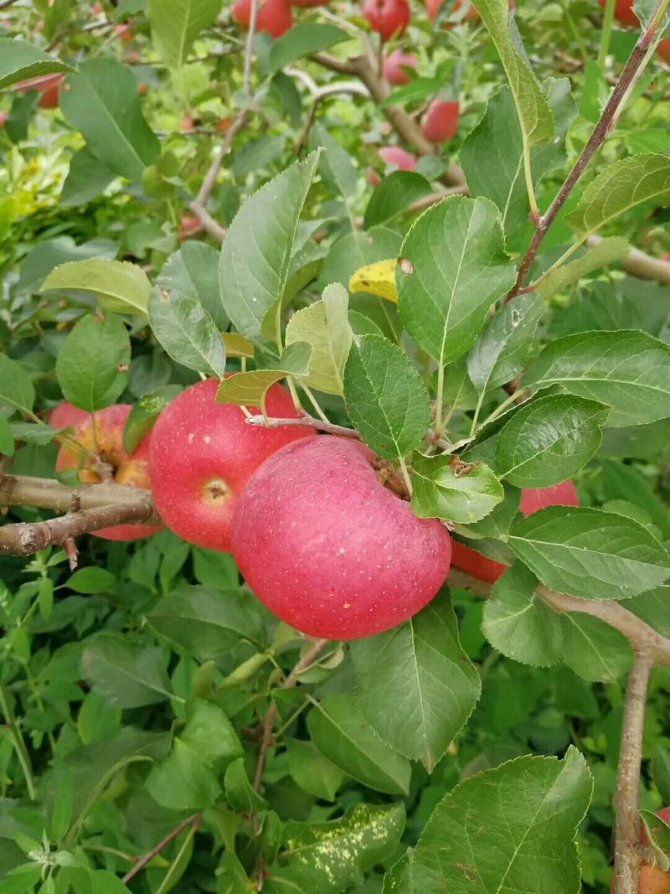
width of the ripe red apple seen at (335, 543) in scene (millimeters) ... 78
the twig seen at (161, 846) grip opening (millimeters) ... 4
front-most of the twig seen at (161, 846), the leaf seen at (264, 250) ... leaf
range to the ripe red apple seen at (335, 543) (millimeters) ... 368
